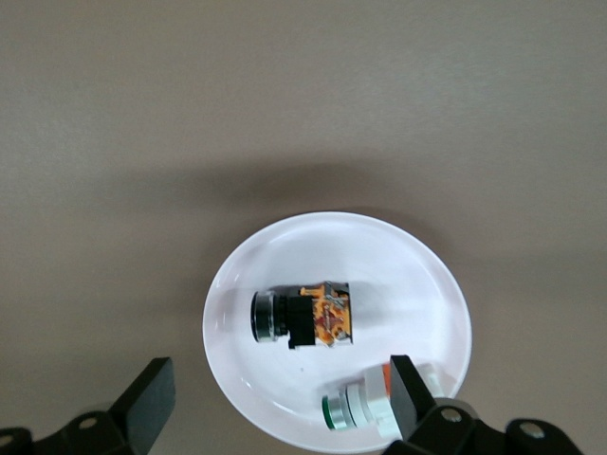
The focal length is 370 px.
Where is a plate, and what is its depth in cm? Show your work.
Location: (410, 310)
Endpoints: (233, 404), (435, 255)
Span in pixels = √((435 - 233)² + (404 - 255)²) = 251 px
Physical span ≈ 18.4 cm
Depth = focal length · physical span / span in pixels = 370 · 18.4 / 251 = 27.1 cm
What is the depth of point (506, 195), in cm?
23.6
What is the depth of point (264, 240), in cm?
25.0
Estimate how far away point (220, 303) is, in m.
0.264
